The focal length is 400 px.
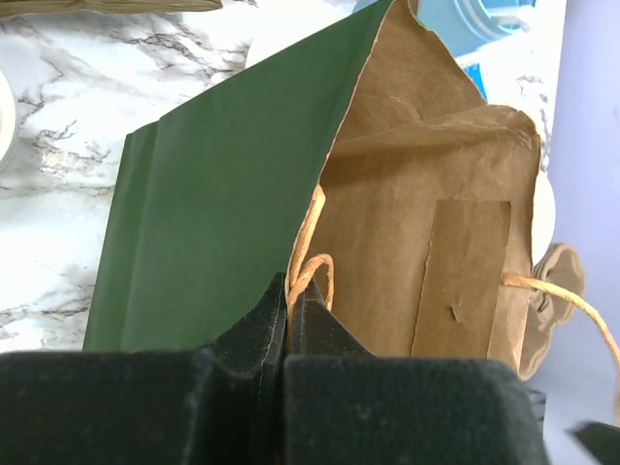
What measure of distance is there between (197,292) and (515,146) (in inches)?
6.48

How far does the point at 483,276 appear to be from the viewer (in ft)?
0.633

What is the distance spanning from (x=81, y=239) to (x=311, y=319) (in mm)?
282

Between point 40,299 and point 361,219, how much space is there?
25.2cm

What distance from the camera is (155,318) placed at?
8.28 inches

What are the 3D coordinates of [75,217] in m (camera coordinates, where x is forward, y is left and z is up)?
(0.311, 0.186, 0.012)

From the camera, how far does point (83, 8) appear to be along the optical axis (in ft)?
0.889

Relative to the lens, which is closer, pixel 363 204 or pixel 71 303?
pixel 363 204

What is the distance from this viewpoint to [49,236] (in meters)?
0.303

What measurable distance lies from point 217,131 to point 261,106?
39 millimetres

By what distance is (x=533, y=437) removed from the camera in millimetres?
30

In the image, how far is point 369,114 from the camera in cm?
19.7

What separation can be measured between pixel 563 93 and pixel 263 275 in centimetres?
79.8

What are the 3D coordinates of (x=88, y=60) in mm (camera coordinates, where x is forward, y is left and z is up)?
(314, 177, 137)

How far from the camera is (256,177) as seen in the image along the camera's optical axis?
0.161 m

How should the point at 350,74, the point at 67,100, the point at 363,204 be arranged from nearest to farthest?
the point at 350,74 → the point at 363,204 → the point at 67,100

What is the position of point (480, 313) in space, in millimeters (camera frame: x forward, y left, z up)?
(190, -83, -39)

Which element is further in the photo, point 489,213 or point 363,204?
point 363,204

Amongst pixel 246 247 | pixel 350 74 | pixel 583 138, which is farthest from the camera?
pixel 583 138

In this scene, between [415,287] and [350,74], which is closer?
[350,74]

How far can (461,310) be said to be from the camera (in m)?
0.197

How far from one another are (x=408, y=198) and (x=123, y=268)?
0.628 ft

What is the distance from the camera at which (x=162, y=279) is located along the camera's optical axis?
0.700 ft
